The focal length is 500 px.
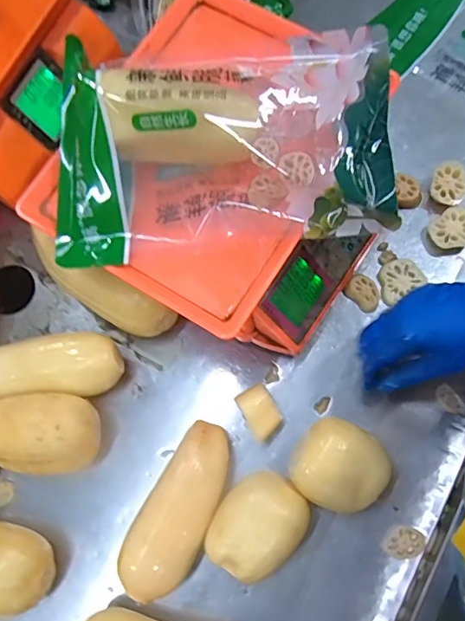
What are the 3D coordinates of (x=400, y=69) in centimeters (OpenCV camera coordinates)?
(21.0, -29.6, 63.5)

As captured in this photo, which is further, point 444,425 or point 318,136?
point 444,425

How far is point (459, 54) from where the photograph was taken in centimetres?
61.9

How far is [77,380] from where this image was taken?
0.49 meters

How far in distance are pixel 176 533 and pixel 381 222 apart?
0.33 metres

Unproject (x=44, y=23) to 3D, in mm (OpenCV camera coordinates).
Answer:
(-196, -298, 563)

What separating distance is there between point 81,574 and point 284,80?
488 mm

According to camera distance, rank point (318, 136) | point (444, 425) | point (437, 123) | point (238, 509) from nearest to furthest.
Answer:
point (318, 136), point (238, 509), point (444, 425), point (437, 123)

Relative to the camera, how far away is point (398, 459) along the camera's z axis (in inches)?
19.11

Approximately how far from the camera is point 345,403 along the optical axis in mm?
508

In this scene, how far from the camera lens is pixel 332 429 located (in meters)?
0.44

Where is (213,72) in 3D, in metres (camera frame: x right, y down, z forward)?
(-0.014, -0.186, 0.411)

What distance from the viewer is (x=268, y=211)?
0.43 meters

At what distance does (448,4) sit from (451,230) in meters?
0.32

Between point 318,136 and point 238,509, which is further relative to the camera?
point 238,509

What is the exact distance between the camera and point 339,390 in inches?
20.16

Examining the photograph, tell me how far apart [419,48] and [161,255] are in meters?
0.45

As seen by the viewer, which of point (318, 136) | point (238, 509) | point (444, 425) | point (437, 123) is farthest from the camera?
point (437, 123)

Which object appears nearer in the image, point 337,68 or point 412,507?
point 337,68

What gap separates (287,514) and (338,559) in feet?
0.28

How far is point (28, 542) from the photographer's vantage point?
45.4 centimetres

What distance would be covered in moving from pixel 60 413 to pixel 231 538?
0.20 metres

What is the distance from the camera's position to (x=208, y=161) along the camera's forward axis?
1.463 ft
